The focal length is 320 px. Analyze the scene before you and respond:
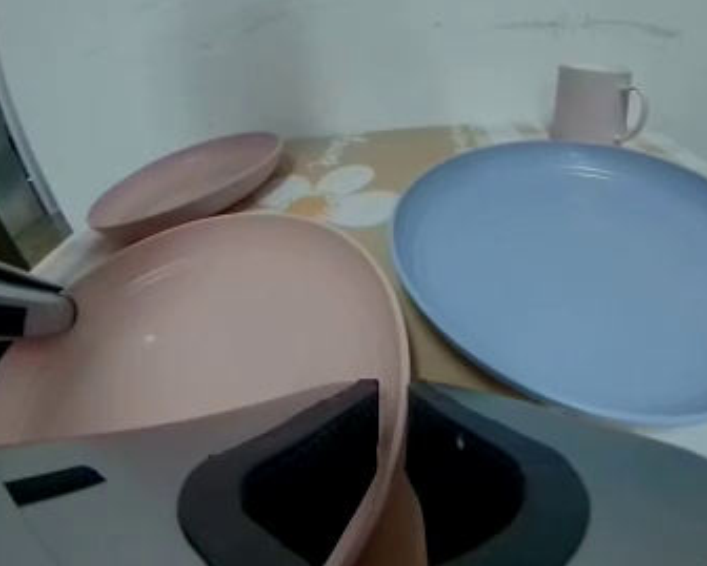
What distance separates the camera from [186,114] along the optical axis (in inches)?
19.05

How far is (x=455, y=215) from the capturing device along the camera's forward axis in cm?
21.1

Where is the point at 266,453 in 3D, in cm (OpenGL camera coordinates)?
(-2.0, -3.9, -7.0)

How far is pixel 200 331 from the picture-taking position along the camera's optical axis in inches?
7.32

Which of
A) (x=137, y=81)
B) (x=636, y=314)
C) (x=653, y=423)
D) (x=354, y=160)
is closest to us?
(x=653, y=423)

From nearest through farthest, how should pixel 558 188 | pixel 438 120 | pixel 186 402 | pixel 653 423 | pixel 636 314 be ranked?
pixel 653 423, pixel 636 314, pixel 186 402, pixel 558 188, pixel 438 120

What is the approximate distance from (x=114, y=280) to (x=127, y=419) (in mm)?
96

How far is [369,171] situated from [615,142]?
0.899 feet

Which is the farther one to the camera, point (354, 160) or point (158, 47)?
point (158, 47)

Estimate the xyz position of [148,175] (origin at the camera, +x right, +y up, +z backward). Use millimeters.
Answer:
(-301, 144, -408)

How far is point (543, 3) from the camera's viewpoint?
261 millimetres

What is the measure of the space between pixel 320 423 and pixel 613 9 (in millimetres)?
534

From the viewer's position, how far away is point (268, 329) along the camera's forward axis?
17.3cm

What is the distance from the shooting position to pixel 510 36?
30.3 cm

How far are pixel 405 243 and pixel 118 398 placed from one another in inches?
7.86

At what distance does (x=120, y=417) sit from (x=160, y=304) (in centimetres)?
7.7

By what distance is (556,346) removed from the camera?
135mm

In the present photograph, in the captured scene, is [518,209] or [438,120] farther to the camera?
[438,120]

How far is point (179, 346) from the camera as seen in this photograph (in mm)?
183

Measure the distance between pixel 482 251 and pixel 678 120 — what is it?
0.471 meters

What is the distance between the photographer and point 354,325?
15.4 cm

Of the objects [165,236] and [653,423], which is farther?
[165,236]

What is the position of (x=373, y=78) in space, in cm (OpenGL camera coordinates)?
(2.3, 28.3, -38.5)
